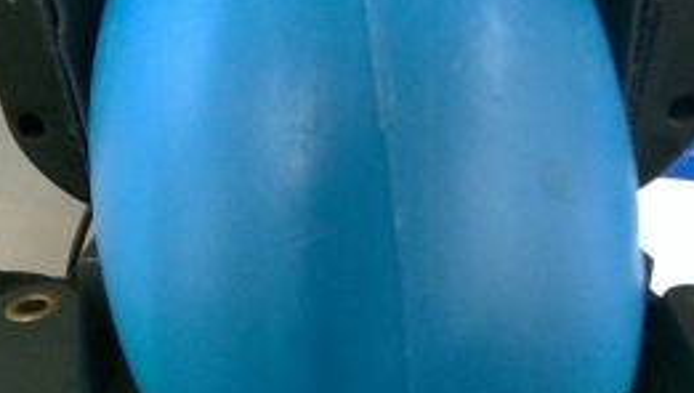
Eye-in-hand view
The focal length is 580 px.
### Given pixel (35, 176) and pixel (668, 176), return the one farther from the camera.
pixel (35, 176)

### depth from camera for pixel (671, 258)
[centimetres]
~35.1 cm

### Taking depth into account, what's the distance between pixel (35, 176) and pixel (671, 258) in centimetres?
~111.5 cm

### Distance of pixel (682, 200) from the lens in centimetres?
~37.6 cm

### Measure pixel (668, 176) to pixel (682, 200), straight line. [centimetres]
~1.7 cm

